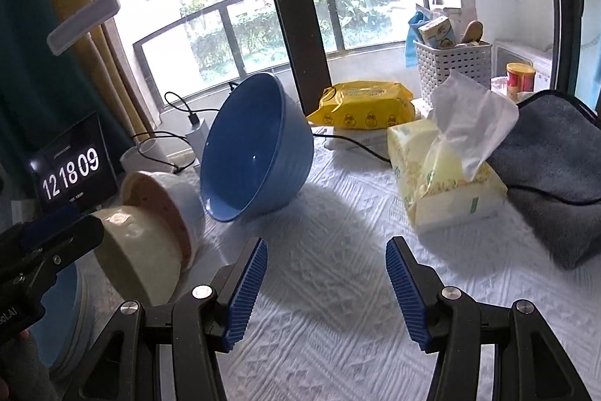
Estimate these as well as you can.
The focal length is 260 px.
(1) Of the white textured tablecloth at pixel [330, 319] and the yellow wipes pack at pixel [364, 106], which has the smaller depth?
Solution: The white textured tablecloth
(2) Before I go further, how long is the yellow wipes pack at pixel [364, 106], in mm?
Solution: Approximately 133 mm
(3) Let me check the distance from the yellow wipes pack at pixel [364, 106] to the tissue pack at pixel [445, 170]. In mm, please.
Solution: Approximately 166 mm
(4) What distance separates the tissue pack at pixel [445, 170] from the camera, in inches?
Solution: Approximately 8 in
